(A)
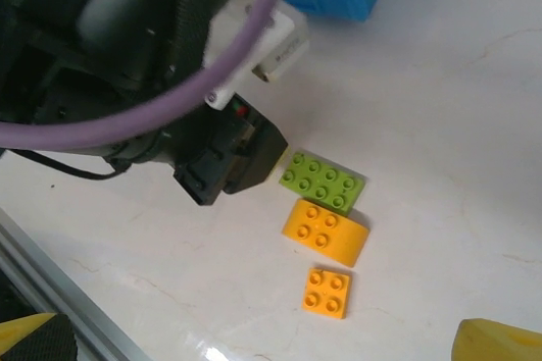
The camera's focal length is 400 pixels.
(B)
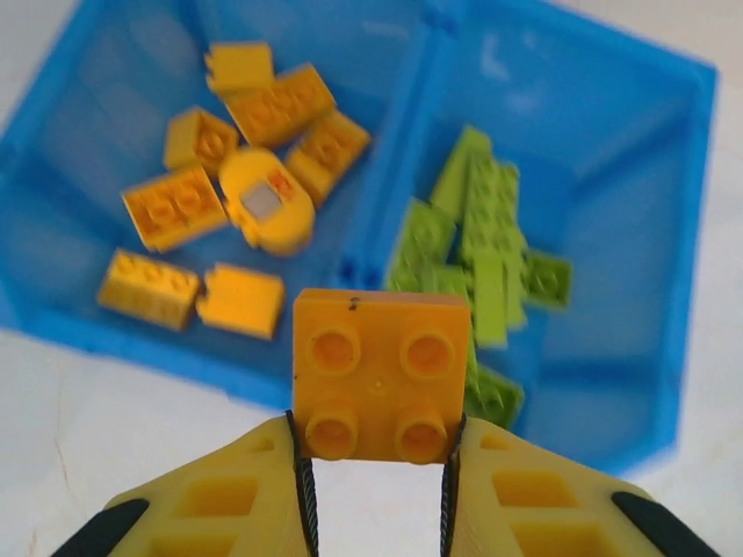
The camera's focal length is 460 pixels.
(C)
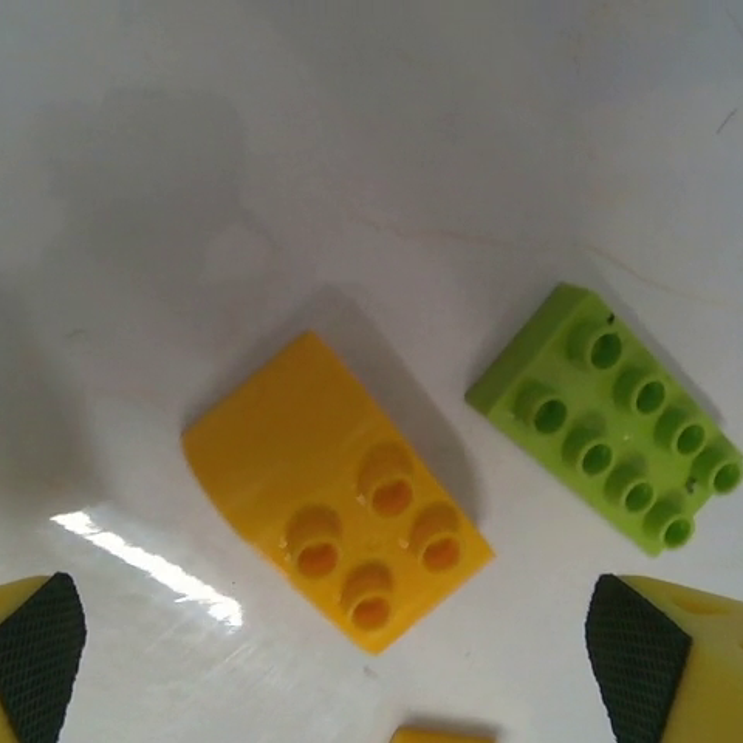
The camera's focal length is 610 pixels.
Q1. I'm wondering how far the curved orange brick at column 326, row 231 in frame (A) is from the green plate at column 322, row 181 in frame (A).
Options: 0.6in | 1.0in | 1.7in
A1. 1.7in

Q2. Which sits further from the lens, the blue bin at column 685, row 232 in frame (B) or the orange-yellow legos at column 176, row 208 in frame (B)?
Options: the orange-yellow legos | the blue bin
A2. the orange-yellow legos

